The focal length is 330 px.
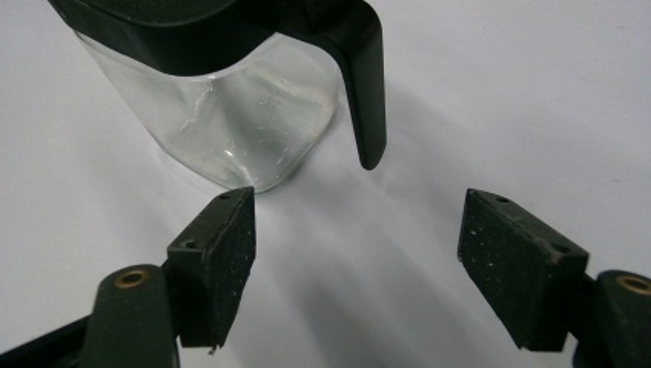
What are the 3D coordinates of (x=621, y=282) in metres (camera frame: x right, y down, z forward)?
(0.055, 0.018, 0.061)

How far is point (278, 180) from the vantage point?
0.470 ft

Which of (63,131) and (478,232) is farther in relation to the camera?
(63,131)

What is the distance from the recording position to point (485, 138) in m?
0.146

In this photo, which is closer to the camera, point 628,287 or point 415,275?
point 628,287

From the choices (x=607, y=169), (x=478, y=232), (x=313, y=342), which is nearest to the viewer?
(x=478, y=232)

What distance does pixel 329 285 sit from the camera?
0.119m

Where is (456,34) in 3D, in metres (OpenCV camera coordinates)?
(0.074, -0.084, 0.184)

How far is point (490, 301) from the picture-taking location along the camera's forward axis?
8.3 centimetres

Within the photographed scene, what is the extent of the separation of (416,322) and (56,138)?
18.9 cm

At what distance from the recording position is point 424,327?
11.0cm

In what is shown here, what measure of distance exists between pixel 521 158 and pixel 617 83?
6.8 cm

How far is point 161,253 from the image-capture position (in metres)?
0.129

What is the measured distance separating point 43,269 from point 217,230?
4.35 inches

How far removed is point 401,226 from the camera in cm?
12.9

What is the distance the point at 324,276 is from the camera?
12.1cm

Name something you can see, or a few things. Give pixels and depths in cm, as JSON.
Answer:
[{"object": "jar", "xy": [231, 121], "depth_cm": 16.2}]

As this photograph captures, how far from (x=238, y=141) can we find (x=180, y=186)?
33mm
